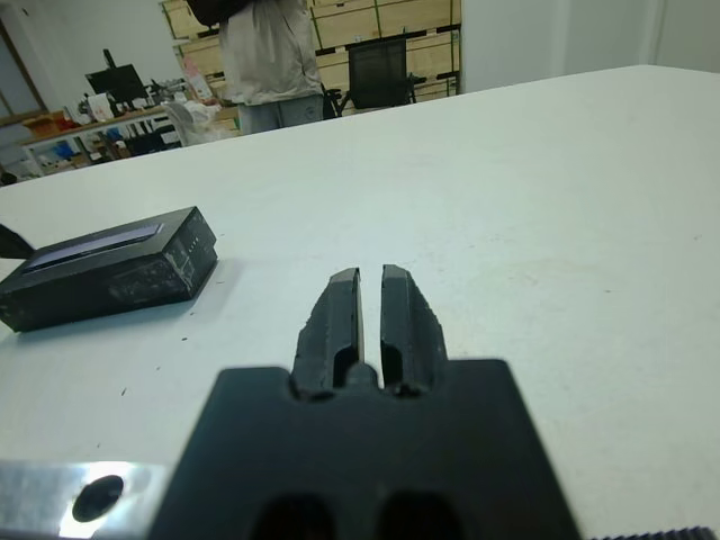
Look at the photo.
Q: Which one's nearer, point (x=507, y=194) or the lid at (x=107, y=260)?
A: the lid at (x=107, y=260)
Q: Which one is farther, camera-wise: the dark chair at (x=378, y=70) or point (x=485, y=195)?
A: the dark chair at (x=378, y=70)
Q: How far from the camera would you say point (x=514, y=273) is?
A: 167 mm
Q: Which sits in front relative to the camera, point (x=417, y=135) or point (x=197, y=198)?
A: point (x=197, y=198)
